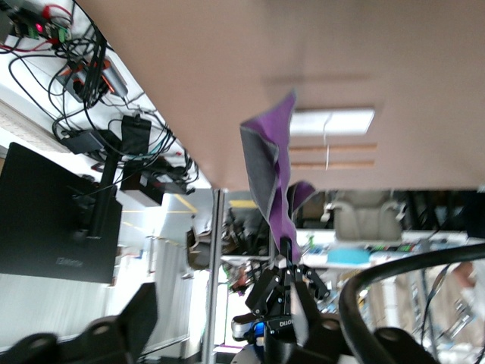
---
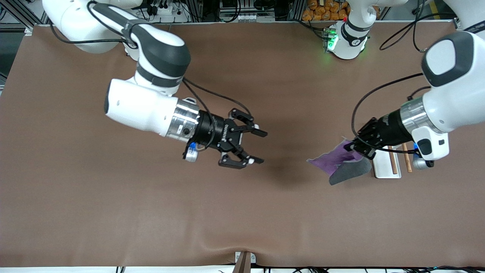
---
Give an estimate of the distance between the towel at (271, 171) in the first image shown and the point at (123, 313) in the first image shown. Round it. The 3D distance between the towel at (271, 171) in the first image shown and the point at (123, 313) in the first image shown comes to 34cm.
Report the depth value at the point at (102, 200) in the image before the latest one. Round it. In camera coordinates, the point at (102, 200) in the image before the latest one has a depth of 91cm.
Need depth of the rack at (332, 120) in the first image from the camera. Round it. Along the camera's viewing axis, the rack at (332, 120) in the first image is 78cm out.
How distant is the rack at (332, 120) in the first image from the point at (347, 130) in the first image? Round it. The distance of the point at (347, 130) in the first image from the rack at (332, 120) in the first image is about 7cm.
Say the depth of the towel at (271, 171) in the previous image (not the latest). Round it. The distance between the lens and the towel at (271, 171) in the previous image (not the latest) is 44cm.
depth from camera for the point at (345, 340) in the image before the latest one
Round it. From the lens, the point at (345, 340) in the image before the latest one is about 10cm away.
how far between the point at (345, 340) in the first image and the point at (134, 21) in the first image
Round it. The estimated distance from the point at (134, 21) in the first image to the point at (345, 340) in the first image is 60cm.
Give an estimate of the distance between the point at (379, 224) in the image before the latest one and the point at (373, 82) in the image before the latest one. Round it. The actual distance between the point at (379, 224) in the image before the latest one and the point at (373, 82) in the image before the latest one is close to 153cm.
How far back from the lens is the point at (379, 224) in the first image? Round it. The distance between the lens and the point at (379, 224) in the first image is 195cm.
